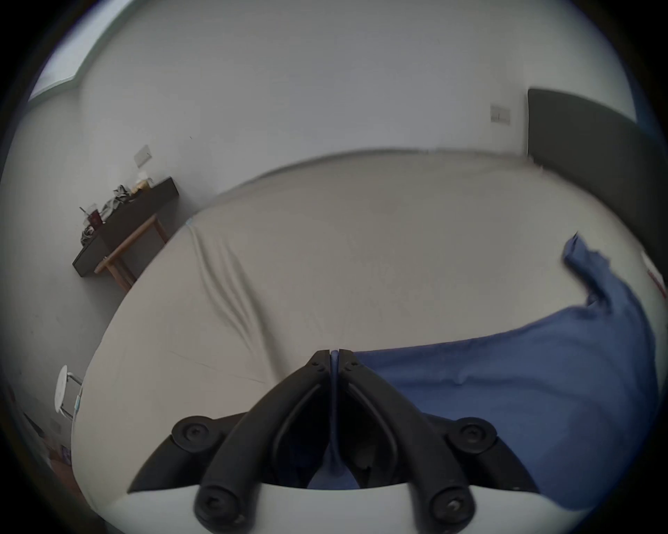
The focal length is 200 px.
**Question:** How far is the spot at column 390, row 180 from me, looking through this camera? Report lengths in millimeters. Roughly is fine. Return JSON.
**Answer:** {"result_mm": 529}

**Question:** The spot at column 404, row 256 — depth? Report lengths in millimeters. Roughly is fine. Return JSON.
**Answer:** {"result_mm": 282}

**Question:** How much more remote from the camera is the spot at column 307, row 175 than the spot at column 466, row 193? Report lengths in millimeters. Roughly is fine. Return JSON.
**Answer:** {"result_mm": 350}

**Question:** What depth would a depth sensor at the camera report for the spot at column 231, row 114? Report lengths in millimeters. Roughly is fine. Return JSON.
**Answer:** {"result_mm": 711}

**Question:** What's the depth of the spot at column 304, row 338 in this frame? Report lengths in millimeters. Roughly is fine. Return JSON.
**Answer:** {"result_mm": 215}

